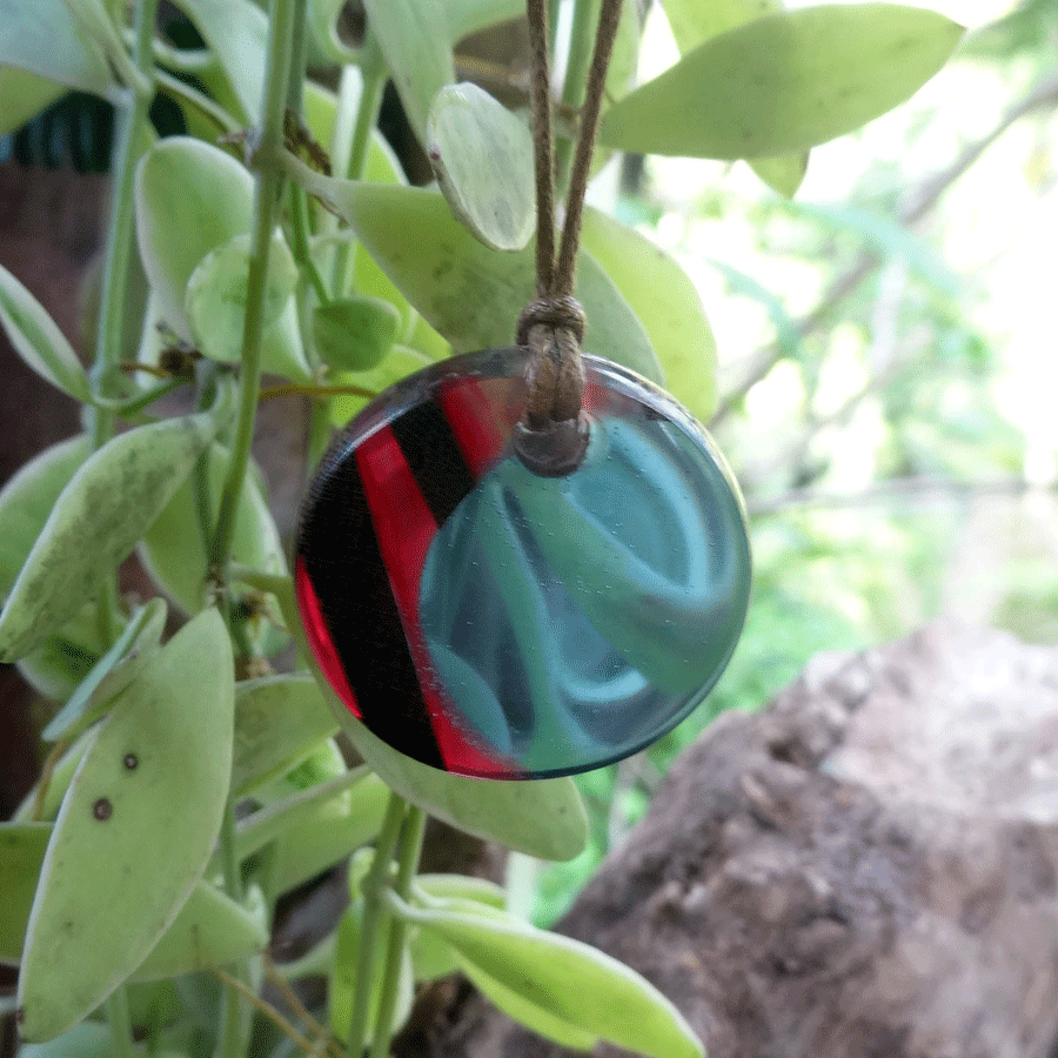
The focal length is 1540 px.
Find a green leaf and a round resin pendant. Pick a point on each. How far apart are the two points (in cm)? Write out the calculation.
Green leaf: pixel (132, 829), depth ≈ 14.0 cm
Round resin pendant: pixel (521, 570), depth ≈ 13.6 cm
Gap in the image plane ≈ 4.3 cm
Depth gap = 14.0 − 13.6 = 0.4 cm
Straight-line distance = √(gap in the image plane² + depth gap²) = √(4.3² + 0.4²) = 4.3 cm
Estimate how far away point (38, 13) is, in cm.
15.7
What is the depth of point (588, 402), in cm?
13.7
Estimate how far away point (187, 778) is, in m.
0.143
